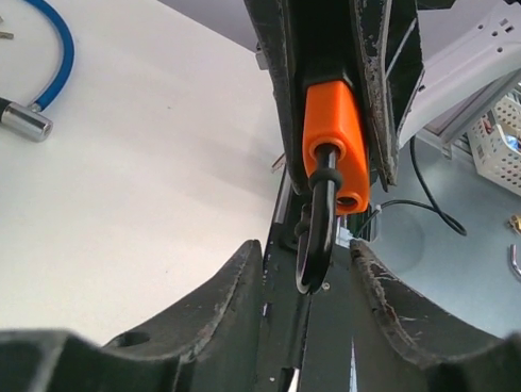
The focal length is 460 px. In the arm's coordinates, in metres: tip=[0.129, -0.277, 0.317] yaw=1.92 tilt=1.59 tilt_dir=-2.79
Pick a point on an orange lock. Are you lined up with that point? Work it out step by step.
Orange lock: at (332, 107)
Where the gripper would land, going straight down: (305, 247)
Error right in the image ~ -0.006 m (measured parallel to the ground, though from here the point appears right of the landing spot)
Error up in the image ~ 0.034 m
Image right, in the arm's axes = (cos(yaw), sin(yaw)) = (cos(1.92), sin(1.92)) = (-0.342, 0.940)
Image up, in the arm's axes = (-sin(yaw), cos(yaw)) = (-0.940, -0.342)
Move = error right * image right + error up * image up = -0.006 * (-0.342, 0.940) + 0.034 * (-0.940, -0.342) = (-0.030, -0.017) m
Target = tip + move = (0.129, -0.277) + (-0.030, -0.017) = (0.099, -0.294) m
Distance to move = sqrt((-0.030)**2 + (-0.017)**2) = 0.034 m
Lined up (within 0.02 m)? 0.034 >= 0.02, so no
